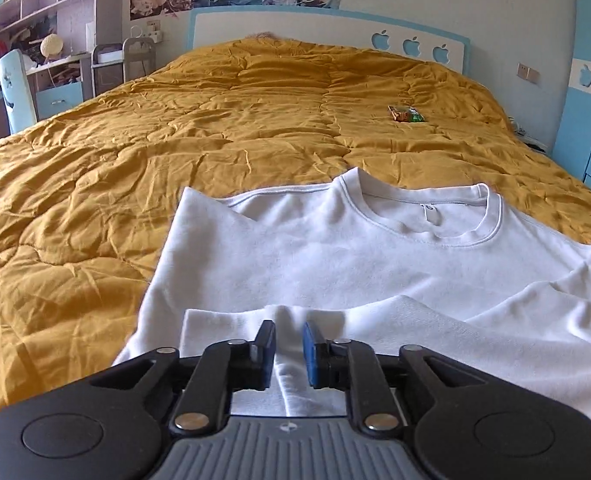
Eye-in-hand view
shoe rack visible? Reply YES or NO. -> NO
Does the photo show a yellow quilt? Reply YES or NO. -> YES
